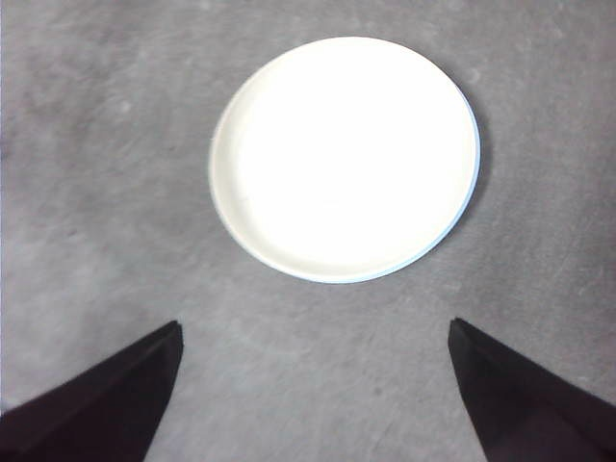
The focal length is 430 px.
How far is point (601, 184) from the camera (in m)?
0.31
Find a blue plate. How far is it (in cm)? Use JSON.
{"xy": [472, 168], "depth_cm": 31.5}
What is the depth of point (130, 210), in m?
0.40
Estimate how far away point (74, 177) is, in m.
0.43
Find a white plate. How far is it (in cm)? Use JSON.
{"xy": [346, 157], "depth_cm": 36.0}
